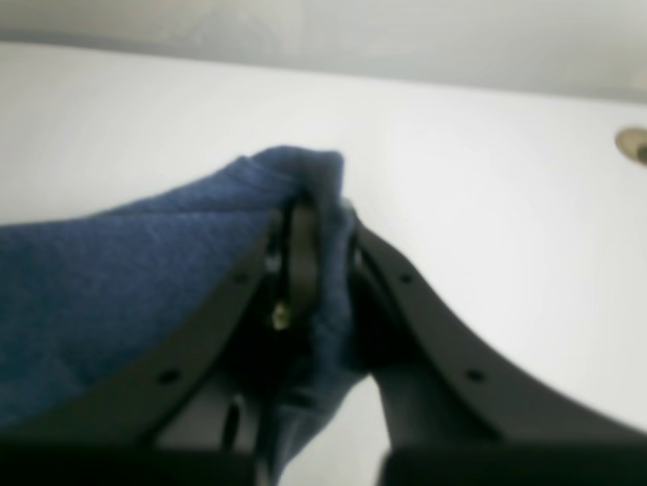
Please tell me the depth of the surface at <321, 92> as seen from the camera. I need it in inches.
About 18.2 inches.

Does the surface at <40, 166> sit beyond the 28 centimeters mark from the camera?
Yep.

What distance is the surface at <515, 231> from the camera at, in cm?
About 35.4 centimeters.

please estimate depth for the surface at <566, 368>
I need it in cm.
About 28.4 centimeters.

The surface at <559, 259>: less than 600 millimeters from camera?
Yep.

